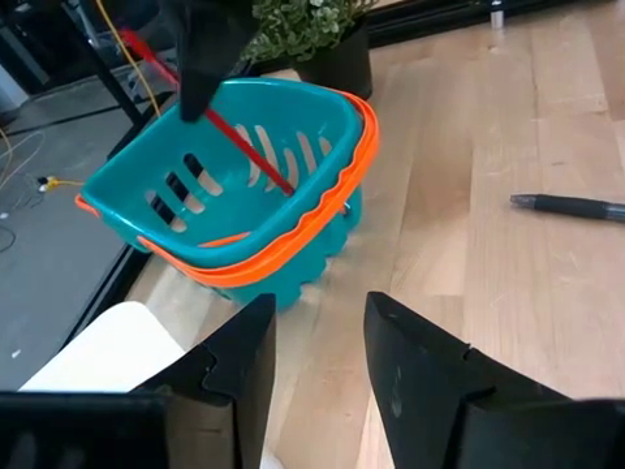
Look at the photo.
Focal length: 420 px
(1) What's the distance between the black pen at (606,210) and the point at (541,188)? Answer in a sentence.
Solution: I get 45 millimeters.
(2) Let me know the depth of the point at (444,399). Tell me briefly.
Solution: Somewhere near 67 millimeters.
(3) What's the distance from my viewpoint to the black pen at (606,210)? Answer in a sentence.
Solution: It's roughly 267 millimeters from the lens.
